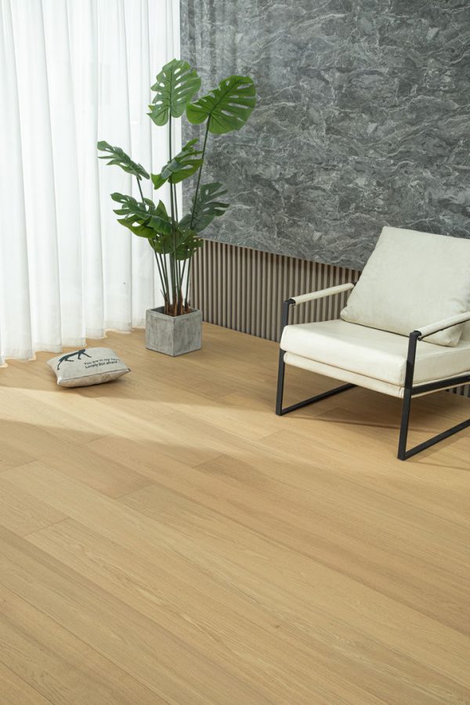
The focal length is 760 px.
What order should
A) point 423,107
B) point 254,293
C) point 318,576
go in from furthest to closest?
point 254,293, point 423,107, point 318,576

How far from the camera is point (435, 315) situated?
3328mm

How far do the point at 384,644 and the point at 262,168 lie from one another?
300cm

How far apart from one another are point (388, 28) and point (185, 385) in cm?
200

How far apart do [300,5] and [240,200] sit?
1.11 meters

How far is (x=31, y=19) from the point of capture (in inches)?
150

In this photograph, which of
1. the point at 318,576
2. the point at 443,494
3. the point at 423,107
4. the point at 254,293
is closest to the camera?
the point at 318,576

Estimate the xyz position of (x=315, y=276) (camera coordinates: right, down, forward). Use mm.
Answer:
(462, -435, 4344)

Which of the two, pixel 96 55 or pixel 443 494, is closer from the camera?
pixel 443 494

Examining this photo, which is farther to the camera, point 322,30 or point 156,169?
point 156,169

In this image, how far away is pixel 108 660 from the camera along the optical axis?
188 centimetres

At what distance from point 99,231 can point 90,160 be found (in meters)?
0.40

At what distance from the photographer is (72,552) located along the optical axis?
7.71 feet

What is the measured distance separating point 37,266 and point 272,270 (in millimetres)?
1379

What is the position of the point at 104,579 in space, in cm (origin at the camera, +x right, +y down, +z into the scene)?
(-38, 67, 222)

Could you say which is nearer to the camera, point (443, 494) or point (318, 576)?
point (318, 576)

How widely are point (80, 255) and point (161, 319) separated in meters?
0.59

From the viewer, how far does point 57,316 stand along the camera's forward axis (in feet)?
13.8

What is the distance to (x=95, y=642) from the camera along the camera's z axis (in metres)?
1.95

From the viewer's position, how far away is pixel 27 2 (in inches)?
149

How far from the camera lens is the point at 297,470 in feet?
9.71

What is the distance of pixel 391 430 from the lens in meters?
3.38

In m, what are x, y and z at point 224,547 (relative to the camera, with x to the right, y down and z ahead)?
(-0.03, 0.62, 2.41)
